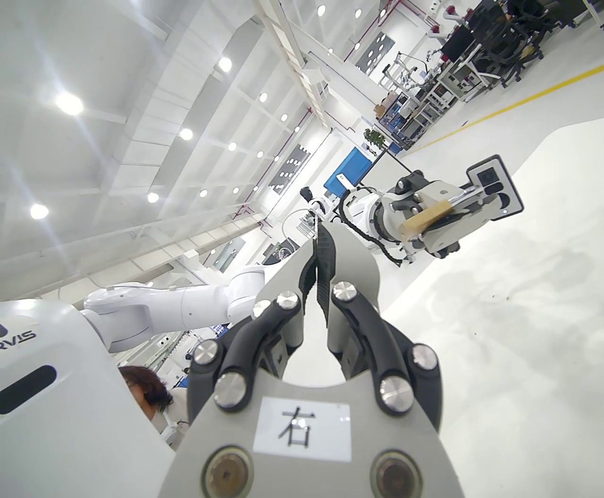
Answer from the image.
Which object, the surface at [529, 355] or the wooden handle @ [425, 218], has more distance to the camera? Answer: The surface at [529, 355].
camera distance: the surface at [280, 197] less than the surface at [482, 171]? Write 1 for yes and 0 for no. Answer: 0
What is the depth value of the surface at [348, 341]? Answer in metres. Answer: Around 0.084 meters.
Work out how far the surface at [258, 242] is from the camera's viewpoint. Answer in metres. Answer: Around 6.315 meters.
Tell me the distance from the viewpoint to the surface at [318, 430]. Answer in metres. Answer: Around 0.051 meters.
